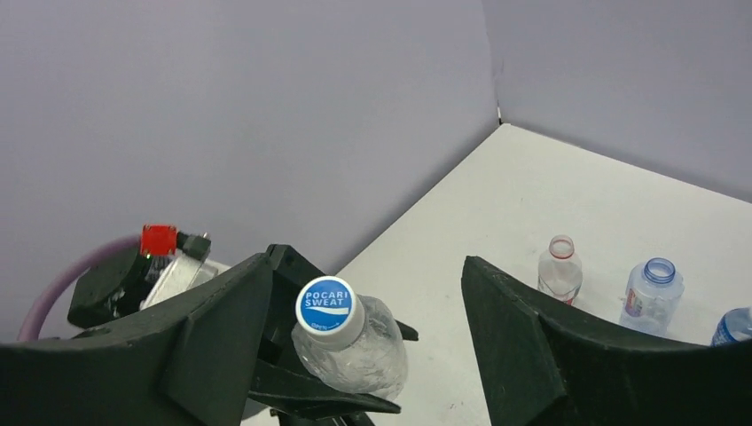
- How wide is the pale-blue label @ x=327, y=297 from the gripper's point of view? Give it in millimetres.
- Around 24 mm, I'd say.
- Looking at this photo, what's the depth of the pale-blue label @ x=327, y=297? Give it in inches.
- I'd say 7.2 in.
